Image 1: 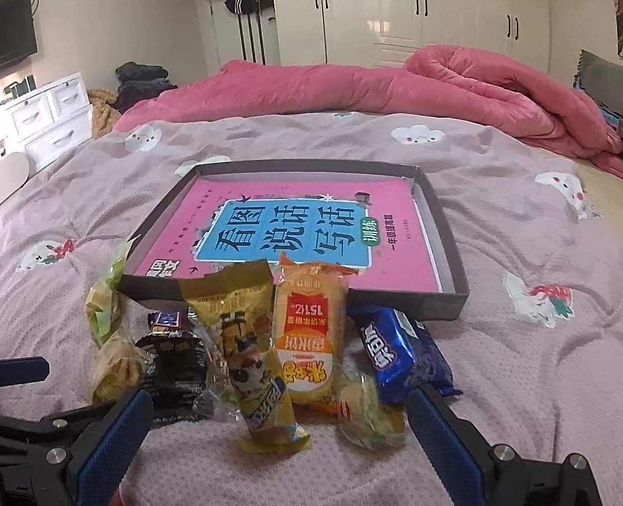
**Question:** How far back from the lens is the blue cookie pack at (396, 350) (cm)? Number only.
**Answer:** 16.0

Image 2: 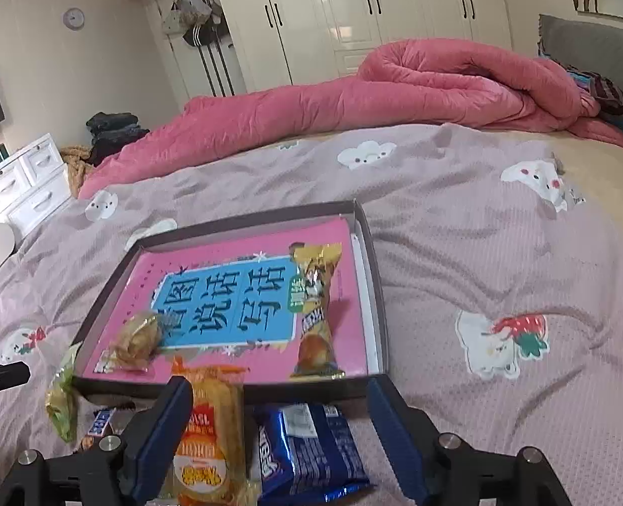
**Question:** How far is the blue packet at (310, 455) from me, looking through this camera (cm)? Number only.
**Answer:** 13.7

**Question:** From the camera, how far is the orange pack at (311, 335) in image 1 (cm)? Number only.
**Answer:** 17.4

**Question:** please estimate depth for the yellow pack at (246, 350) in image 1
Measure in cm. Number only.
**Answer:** 11.9

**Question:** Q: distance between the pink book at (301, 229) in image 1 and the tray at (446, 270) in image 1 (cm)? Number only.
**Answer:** 14.8

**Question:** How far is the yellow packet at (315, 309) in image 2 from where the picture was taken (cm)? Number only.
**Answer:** 21.4

